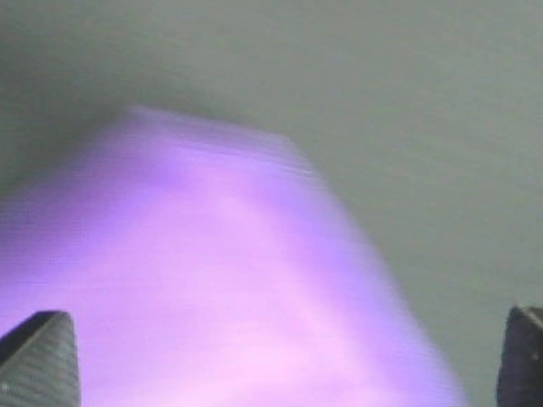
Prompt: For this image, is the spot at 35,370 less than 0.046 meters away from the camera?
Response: No.

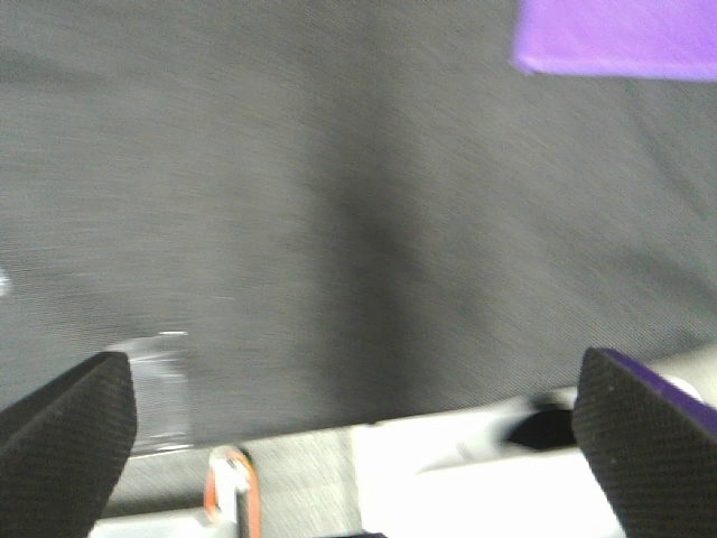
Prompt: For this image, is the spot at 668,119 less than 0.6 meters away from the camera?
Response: Yes.

